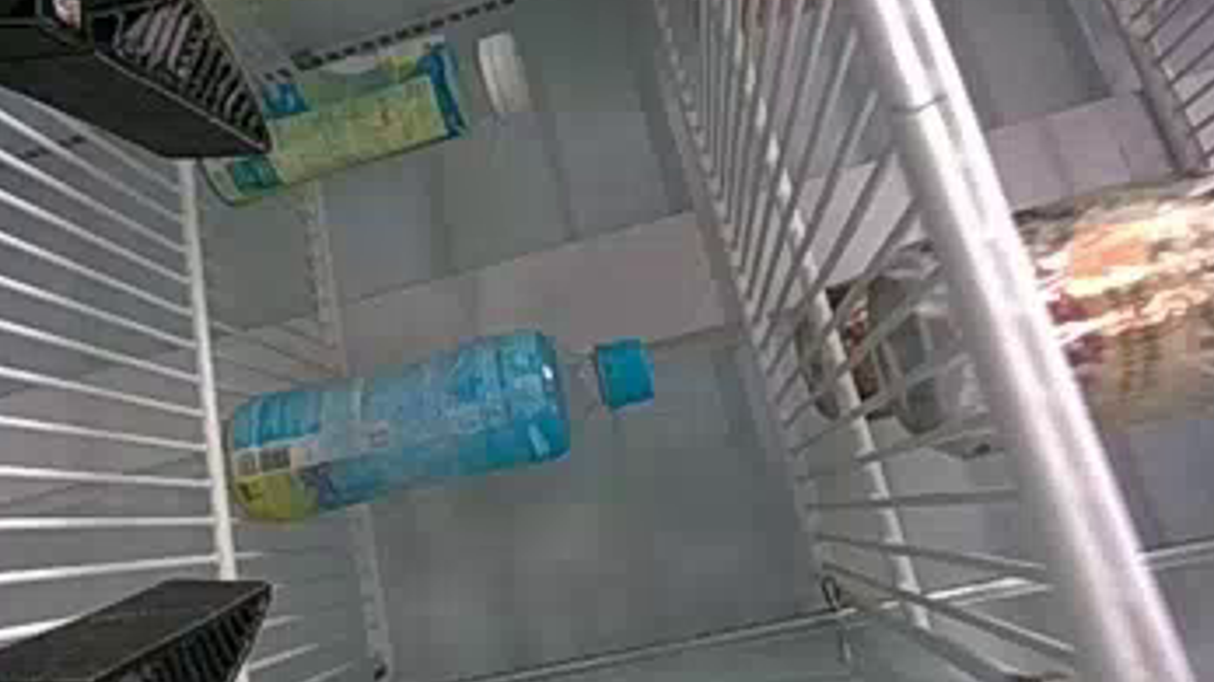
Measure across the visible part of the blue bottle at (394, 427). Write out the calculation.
Actual size ≈ 20.0 cm
Edge pixels: (232, 466), (647, 368)
Size in pixels = √((647 − 232)² + (466 − 368)²) = 426 px
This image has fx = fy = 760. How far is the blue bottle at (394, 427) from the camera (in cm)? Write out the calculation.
Distance = focal length × actual size / size in pixels = 760 × 20.0 / 426 = 35.7 cm
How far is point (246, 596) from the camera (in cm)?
15.8
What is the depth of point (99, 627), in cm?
13.5
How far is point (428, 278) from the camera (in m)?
0.562
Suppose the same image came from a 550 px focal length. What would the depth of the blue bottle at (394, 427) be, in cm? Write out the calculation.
Distance = focal length × actual size / size in pixels = 550 × 20.0 / 426 = 25.8 cm
